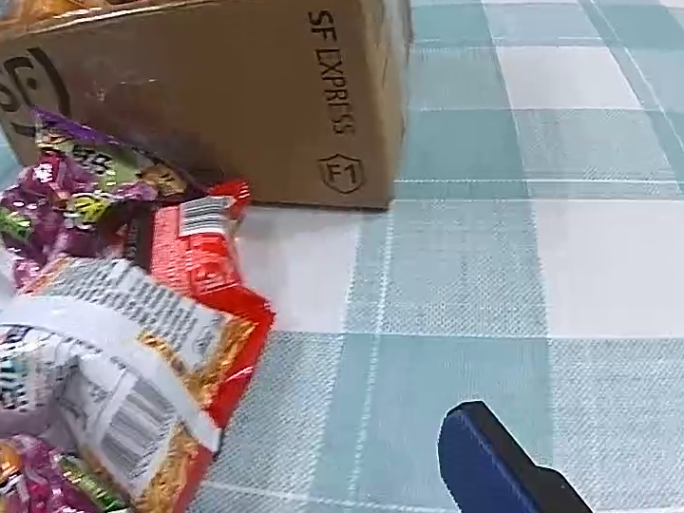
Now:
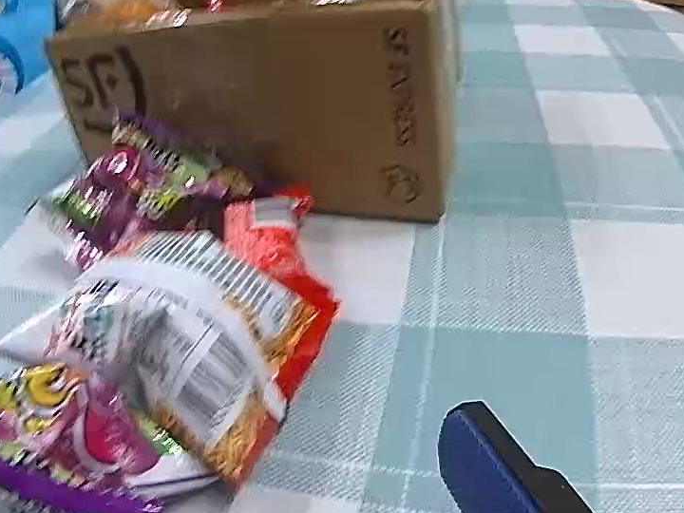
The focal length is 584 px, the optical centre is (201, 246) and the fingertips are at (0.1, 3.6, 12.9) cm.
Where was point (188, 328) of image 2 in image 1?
[103, 377]
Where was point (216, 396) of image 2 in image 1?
[137, 446]
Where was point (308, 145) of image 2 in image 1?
[239, 141]
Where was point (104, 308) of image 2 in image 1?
[17, 357]
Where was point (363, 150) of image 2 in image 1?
[298, 141]
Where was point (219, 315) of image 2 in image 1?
[135, 358]
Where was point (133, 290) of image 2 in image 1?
[44, 337]
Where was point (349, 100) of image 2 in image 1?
[277, 90]
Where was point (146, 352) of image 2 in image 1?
[67, 397]
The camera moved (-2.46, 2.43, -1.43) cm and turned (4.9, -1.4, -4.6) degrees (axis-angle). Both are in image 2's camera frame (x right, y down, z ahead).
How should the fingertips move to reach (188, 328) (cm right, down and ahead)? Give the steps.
Same point in image 1: (103, 377)
Lens distortion: small
Without the rotation = (103, 377) rotated by (-4.9, 1.4, 4.6) degrees = (103, 422)
Parallax in y = 422 - 328 = 94 px
Pixels from centre = 422 - 246 = 176 px
Depth = (focal length * move down - pixels from centre * move ahead) / parallax = (584 * 2.43 - 176 * (-1.43)) / 94 = (1419.12 - (-251.68)) / 94 = 1670.8 / 94 = 17.8 cm
Right of the camera = (x - centre x) * depth / focal length = (188 - 201) * 17.8 / 584 = -0.4 cm
Down from the camera = (y - centre y) * depth / focal length = (328 - 246) * 17.8 / 584 = 2.5 cm
From the fingertips = (right, down, depth) - fingertips = (-0.4, 2.5, 17.8) - (0.1, 3.6, 12.9) = (-0.5, -1.1, 4.9) cm
Would the fingertips close on that exact spot? no
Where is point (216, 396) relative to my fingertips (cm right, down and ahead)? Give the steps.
Same point in image 1: (137, 446)
Lens distortion: small
Without the rotation = (137, 446) rotated by (-4.9, 1.4, 4.6) degrees = (131, 497)
Parallax in y = 497 - 396 = 101 px
Pixels from centre = 497 - 246 = 251 px
Depth = (focal length * move down - pixels from centre * move ahead) / parallax = (584 * 2.43 - 251 * (-1.43)) / 101 = (1419.12 - (-358.93)) / 101 = 1778.05 / 101 = 17.6 cm
Right of the camera = (x - centre x) * depth / focal length = (216 - 201) * 17.6 / 584 = 0.5 cm
Down from the camera = (y - centre y) * depth / focal length = (396 - 246) * 17.6 / 584 = 4.5 cm
From the fingertips = (right, down, depth) - fingertips = (0.5, 4.5, 17.6) - (0.1, 3.6, 12.9) = (0.4, 0.9, 4.7) cm
Would the fingertips close on that exact spot? no
